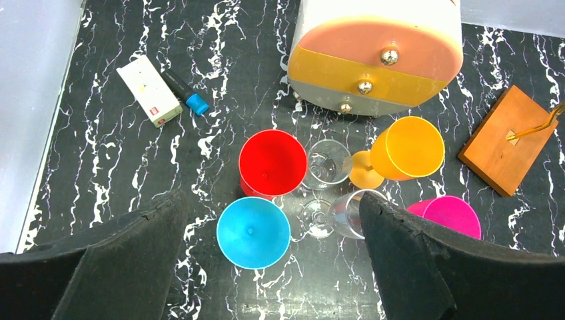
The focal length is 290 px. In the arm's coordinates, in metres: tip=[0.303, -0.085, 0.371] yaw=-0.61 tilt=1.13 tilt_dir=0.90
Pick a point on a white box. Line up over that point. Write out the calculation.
White box: pixel (156, 98)
Spot straight below the gripper: (250, 220)
Offset right in the image: about -0.161 m
Offset up in the image: about 0.203 m
Image right, in the arm's axes = (cos(yaw), sin(yaw)) = (cos(-0.61), sin(-0.61)) = (0.820, -0.573)
Image up, in the arm's axes = (-sin(yaw), cos(yaw)) = (0.573, 0.820)
Move = offset right * image right + offset up * image up = -0.161 * (0.820, -0.573) + 0.203 * (0.573, 0.820) = (-0.016, 0.259) m
Target = tip + move = (0.303, -0.085) + (-0.016, 0.259) = (0.287, 0.174) m
Length of the move = sqrt((-0.016)^2 + 0.259^2) = 0.259 m
Lined up before moving (within 0.02 m)? 0.259 >= 0.02, so no
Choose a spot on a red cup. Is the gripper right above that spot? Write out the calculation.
Red cup: pixel (273, 160)
Spot straight below the gripper: (250, 220)
Offset right in the image: about 0.032 m
Offset up in the image: about 0.087 m
Image right, in the arm's axes = (cos(yaw), sin(yaw)) = (cos(-0.61), sin(-0.61)) = (0.820, -0.573)
Image up, in the arm's axes = (-sin(yaw), cos(yaw)) = (0.573, 0.820)
Move = offset right * image right + offset up * image up = 0.032 * (0.820, -0.573) + 0.087 * (0.573, 0.820) = (0.076, 0.053) m
Target = tip + move = (0.303, -0.085) + (0.076, 0.053) = (0.379, -0.032) m
Length of the move = sqrt(0.076^2 + 0.053^2) = 0.093 m
Lined up (within 0.02 m)? 0.093 >= 0.02, so no
